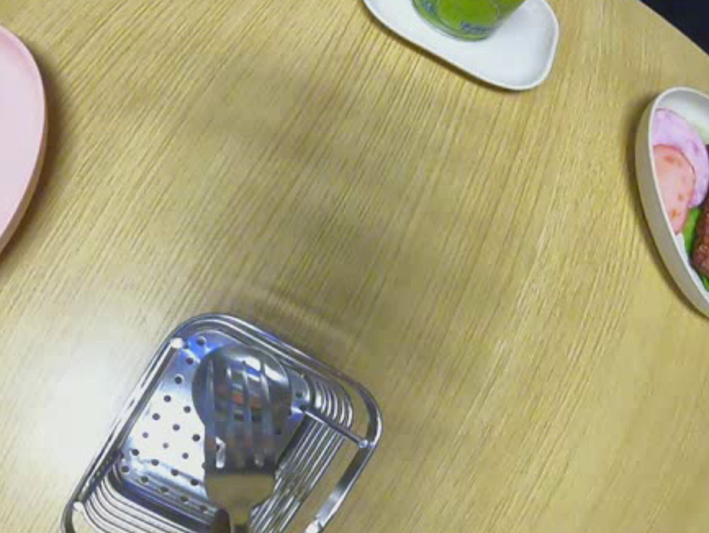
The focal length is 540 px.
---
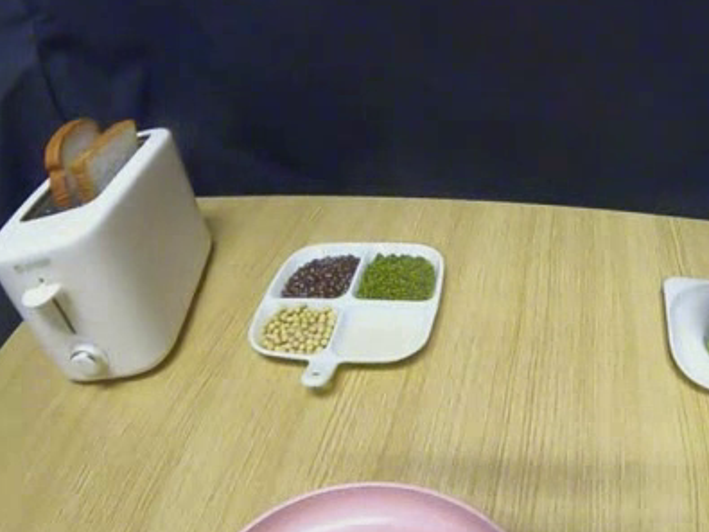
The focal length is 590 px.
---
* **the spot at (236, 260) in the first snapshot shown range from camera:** 0.258m
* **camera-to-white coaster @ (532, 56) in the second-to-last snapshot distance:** 0.327m
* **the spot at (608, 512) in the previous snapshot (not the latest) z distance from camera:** 0.285m
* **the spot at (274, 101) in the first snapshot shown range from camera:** 0.281m
